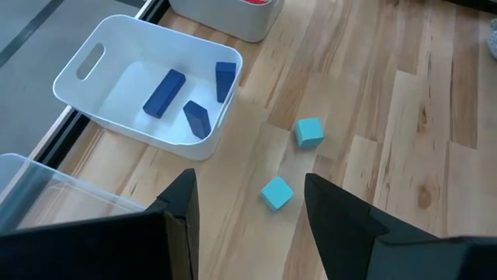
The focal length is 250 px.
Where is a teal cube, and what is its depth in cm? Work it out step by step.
Position in the image: (276, 193)
Edges: (266, 202), (287, 184)
Span in the image = sqrt((287 - 266)**2 + (202 - 184)**2) = 28 px
Real span ~ 3.4 cm
Depth = focal length * real span / span in the image = 250 * 3.4 / 28 = 30.4 cm
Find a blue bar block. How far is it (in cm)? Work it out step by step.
Position in the image: (159, 101)
Edges: (157, 88), (172, 99)
Span in the image = sqrt((172 - 157)**2 + (99 - 88)**2) = 19 px
Real span ~ 2.6 cm
Depth = focal length * real span / span in the image = 250 * 2.6 / 19 = 34.2 cm
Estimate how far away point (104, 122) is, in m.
0.311
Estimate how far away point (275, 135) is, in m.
0.364
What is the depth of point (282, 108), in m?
0.381
